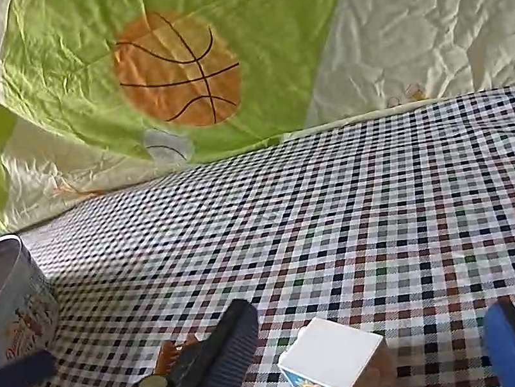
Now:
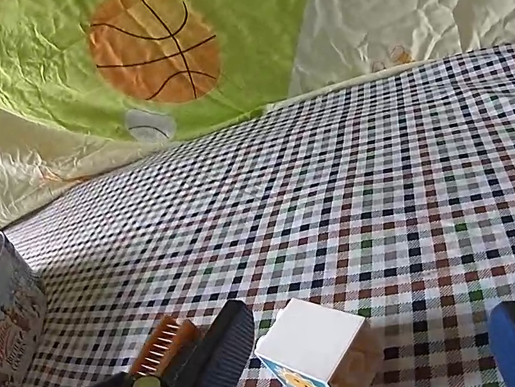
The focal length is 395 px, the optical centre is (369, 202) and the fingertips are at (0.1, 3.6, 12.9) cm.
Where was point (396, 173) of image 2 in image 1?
[410, 206]
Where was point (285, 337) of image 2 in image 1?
[306, 353]
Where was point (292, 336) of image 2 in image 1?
[313, 352]
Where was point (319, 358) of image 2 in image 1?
[339, 372]
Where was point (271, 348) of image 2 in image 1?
[293, 362]
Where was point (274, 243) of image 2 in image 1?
[292, 267]
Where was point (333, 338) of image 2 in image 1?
[353, 354]
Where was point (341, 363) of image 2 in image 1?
[360, 376]
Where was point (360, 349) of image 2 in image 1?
[377, 366]
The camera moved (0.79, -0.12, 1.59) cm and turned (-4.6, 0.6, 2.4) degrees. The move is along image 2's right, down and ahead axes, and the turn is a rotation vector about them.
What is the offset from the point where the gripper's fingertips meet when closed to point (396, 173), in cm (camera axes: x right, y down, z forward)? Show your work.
Match in image 1: (410, 206)
Lens distortion: small
Corrected for the turn = (410, 206) rotated by (4.6, -0.6, -2.4) degrees = (405, 173)
Shift in x = 405 - 396 = 9 px, too small to triangulate
Depth ≈ 27.4 cm
Right of the camera = (x - centre x) · depth / focal length = (396 - 369) · 27.4 / 395 = 1.9 cm
Down from the camera = (y - centre y) · depth / focal length = (173 - 202) · 27.4 / 395 = -2.0 cm
Offset = (right, down, depth) - fingertips = (1.9, -2.0, 27.4) - (0.1, 3.6, 12.9) = (1.8, -5.6, 14.5) cm
Between the fingers? no
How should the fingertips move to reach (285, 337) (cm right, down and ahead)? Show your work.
Match in image 1: (306, 353)
Lens distortion: too large to triangulate
Depth ≈ 14.8 cm
Right of the camera ≈ -3.4 cm
Down from the camera ≈ 5.4 cm
Offset = (right, down, depth) - fingertips = (-3.4, 5.4, 14.8) - (0.1, 3.6, 12.9) = (-3.5, 1.8, 1.9) cm
Between the fingers? no
